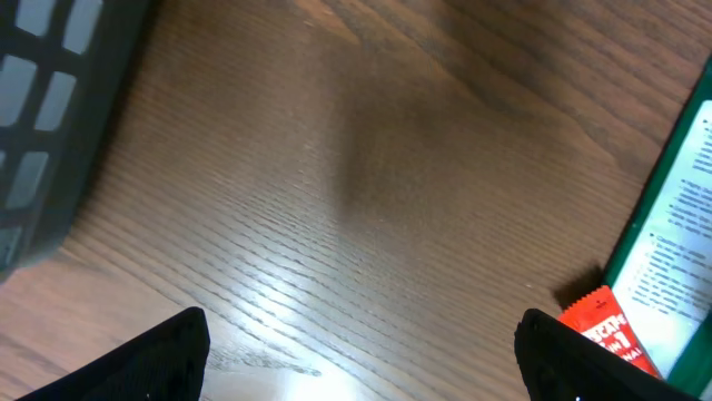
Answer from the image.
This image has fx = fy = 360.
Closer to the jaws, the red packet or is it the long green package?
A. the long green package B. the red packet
B
